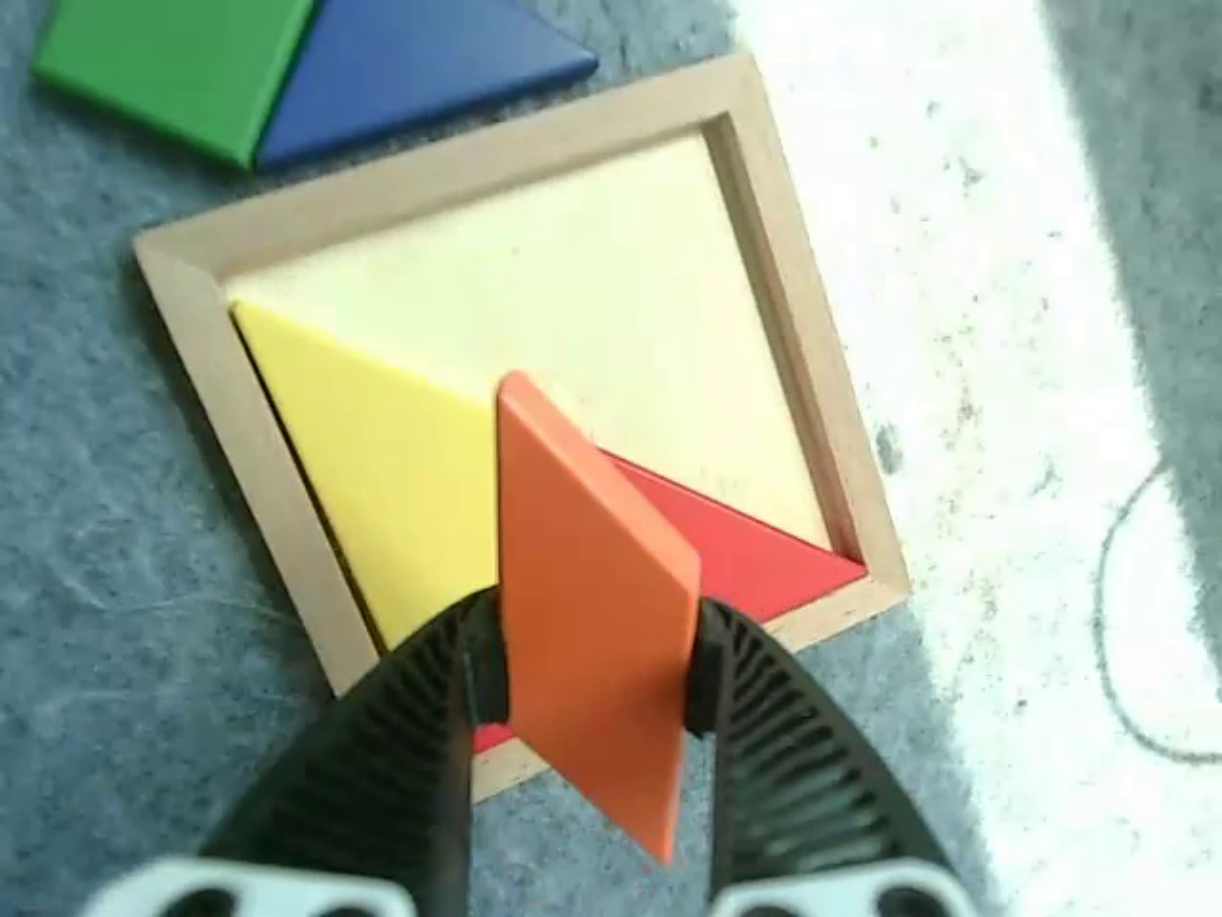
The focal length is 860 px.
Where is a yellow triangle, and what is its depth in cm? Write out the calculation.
Position in the image: (396, 453)
Edge pixels: (307, 478), (470, 403)
Apparent span = sqrt((470 - 307)^2 + (478 - 403)^2) = 179 px
Real span ≈ 3.2 cm
Depth = focal length * real span / apparent span = 860 * 3.2 / 179 = 15.4 cm
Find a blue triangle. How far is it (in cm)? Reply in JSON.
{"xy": [384, 65], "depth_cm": 15.3}
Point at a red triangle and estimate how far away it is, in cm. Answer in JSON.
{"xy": [757, 568], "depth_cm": 18.1}
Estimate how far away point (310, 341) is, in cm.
15.5
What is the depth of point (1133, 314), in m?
0.216
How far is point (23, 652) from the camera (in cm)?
15.4
